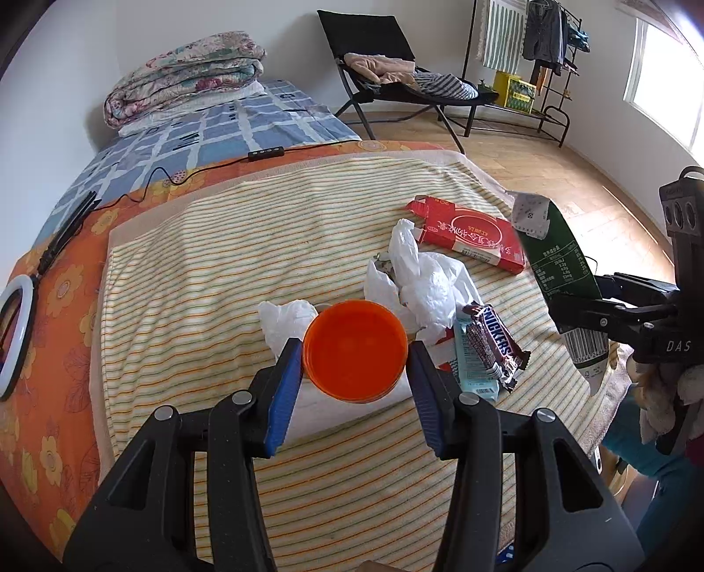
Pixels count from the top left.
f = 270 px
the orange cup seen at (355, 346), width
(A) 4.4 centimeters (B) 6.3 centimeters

(A)

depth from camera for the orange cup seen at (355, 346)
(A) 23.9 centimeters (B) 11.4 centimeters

(B)

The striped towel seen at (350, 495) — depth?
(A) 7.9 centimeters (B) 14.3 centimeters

(B)

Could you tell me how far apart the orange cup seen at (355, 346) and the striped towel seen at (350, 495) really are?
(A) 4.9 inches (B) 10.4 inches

(A)

